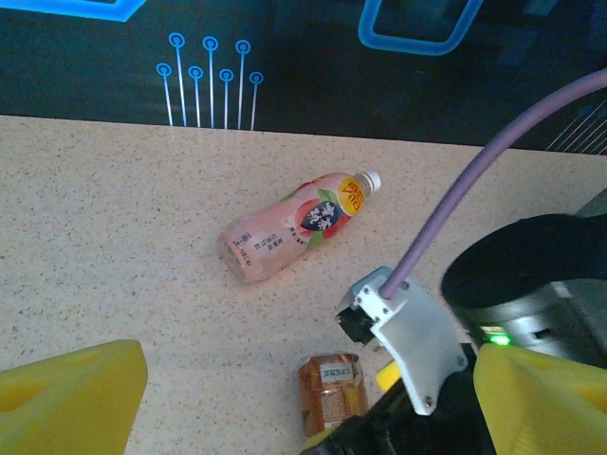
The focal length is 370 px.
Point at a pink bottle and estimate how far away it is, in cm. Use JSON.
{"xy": [260, 242], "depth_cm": 36.6}
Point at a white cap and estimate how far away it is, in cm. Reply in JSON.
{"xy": [372, 177], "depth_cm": 44.9}
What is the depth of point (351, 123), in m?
0.537
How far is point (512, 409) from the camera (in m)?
0.077
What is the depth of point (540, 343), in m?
0.120
